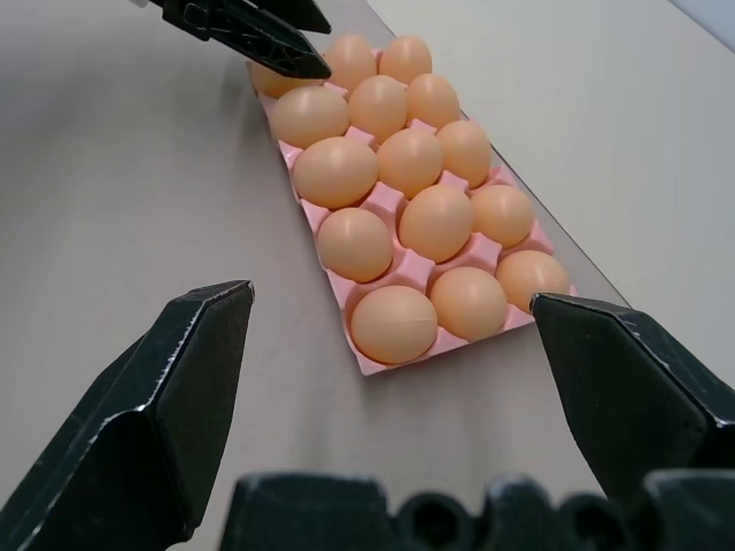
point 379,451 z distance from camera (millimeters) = 218
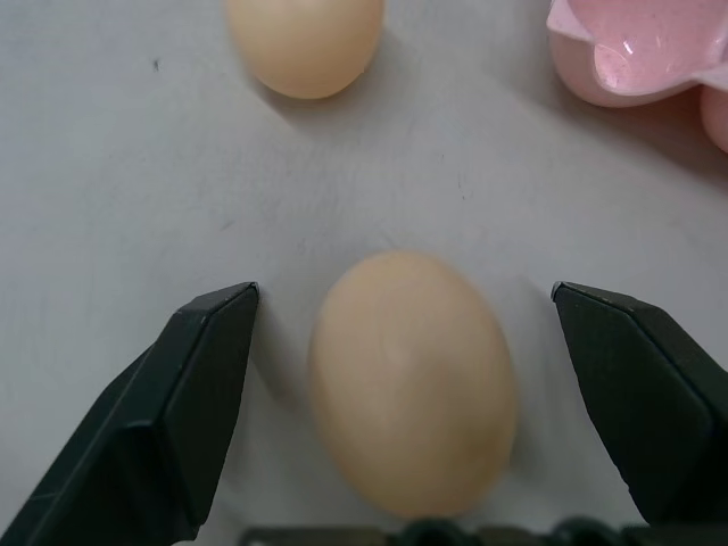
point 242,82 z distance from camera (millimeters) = 123
